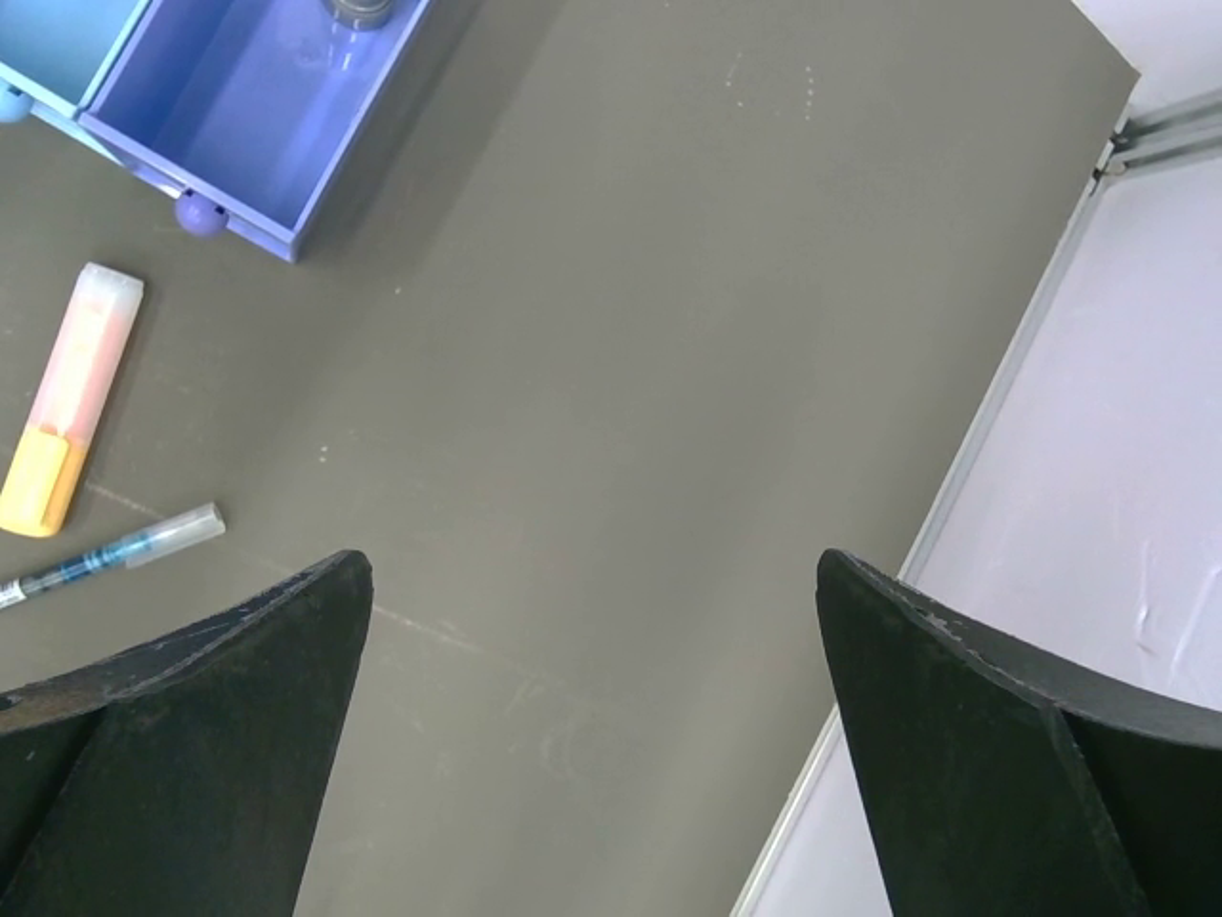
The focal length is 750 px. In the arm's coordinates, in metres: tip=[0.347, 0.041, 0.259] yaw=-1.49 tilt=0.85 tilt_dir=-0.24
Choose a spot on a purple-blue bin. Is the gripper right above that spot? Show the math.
Purple-blue bin: pixel (249, 96)
Spot straight below the gripper: (432, 468)
Error right in the picture ≈ -0.080 m
Error up in the picture ≈ 0.168 m
Picture right, in the arm's axes = (cos(yaw), sin(yaw)) = (cos(-1.49), sin(-1.49)) = (0.081, -0.997)
Picture up, in the arm's axes = (-sin(yaw), cos(yaw)) = (0.997, 0.081)
Move = error right × picture right + error up × picture up = -0.080 × (0.081, -0.997) + 0.168 × (0.997, 0.081) = (0.161, 0.093) m
Target = tip + move = (0.347, 0.041) + (0.161, 0.093) = (0.508, 0.134) m
Distance to move = √(0.161² + 0.093²) = 0.186 m
Lined up (within 0.02 m)? 0.186 ≥ 0.02, so no
